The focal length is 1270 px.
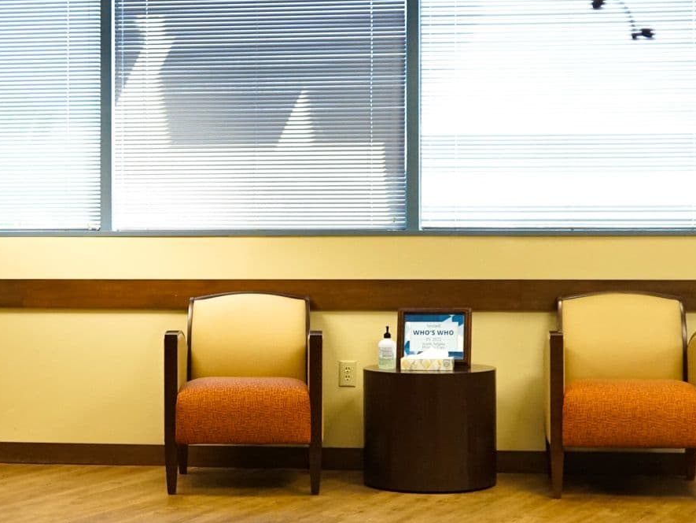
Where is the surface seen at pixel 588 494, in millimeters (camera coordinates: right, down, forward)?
(1110, 1074, 5871)

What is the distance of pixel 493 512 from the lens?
17.6 ft

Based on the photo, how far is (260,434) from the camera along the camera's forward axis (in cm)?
569

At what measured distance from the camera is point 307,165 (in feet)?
21.8

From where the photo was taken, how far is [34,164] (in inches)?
267

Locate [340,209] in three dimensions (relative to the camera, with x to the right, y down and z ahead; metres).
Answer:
(-0.04, -0.27, 6.63)

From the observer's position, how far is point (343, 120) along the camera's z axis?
6.65 metres

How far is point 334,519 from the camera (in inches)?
205

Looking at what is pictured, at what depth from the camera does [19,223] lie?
679 cm

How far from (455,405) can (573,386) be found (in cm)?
54

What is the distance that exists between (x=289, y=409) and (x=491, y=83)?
81.7 inches

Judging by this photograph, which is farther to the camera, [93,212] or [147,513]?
[93,212]

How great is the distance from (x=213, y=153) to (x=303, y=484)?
5.94 ft

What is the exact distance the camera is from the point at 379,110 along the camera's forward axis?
6631 mm

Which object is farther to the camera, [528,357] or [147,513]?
[528,357]

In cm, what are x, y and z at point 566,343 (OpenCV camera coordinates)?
(105, 40, 615)

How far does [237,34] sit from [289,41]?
10.8 inches

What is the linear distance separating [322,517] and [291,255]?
66.3 inches

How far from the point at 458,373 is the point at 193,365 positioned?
1.34m

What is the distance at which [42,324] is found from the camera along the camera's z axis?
6.66 m

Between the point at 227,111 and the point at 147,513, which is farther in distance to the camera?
the point at 227,111
